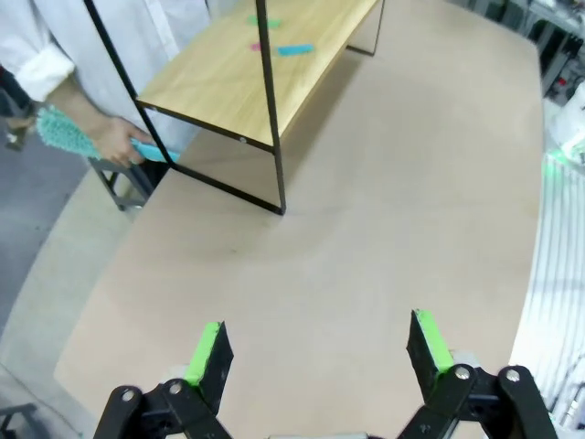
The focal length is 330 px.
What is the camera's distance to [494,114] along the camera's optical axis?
0.553 m

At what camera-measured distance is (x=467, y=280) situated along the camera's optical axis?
0.431 meters

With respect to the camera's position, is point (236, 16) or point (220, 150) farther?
point (220, 150)

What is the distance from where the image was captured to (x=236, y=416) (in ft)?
1.201

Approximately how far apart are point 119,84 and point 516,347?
90.5cm

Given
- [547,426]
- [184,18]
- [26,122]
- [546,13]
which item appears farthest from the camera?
[26,122]

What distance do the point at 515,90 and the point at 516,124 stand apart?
0.119 meters

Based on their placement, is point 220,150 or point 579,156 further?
point 579,156

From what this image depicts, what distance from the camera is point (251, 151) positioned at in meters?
0.519

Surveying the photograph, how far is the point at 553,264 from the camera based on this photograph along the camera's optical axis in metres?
0.578

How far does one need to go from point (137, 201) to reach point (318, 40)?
49.95 inches

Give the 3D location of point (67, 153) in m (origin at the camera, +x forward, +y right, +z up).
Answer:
(1.613, -1.362, 0.429)

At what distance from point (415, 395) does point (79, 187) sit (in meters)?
1.798

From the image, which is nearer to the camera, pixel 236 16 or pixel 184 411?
pixel 184 411

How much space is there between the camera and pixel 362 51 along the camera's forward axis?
2.019 feet

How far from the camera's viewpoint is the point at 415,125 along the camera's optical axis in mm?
537

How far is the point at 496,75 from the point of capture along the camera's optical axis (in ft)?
1.975

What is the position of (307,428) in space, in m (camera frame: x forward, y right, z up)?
(0.360, 0.014, -0.253)

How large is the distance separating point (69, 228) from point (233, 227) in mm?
1441

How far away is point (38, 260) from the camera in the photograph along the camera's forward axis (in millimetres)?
1372

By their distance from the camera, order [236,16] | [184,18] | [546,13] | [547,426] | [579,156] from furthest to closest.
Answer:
[546,13], [579,156], [184,18], [236,16], [547,426]

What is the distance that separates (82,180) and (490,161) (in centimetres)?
182.4

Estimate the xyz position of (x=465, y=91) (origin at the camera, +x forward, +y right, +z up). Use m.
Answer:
(0.575, 0.344, 0.270)
